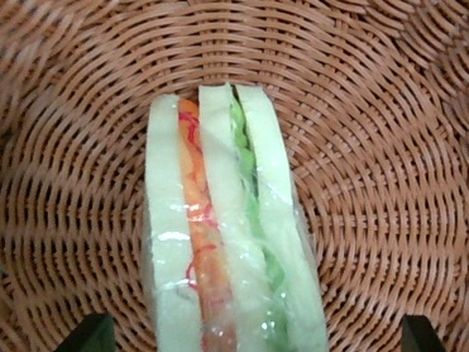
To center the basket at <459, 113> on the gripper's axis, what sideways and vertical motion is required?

You'd move 8.3 centimetres to the right and 6.8 centimetres up.

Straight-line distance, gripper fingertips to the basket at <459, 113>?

Distance from the fingertips to the basket at <459, 113>: 12.5 centimetres.

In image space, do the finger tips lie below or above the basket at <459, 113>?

The finger tips appear below the basket at <459, 113> in the picture.

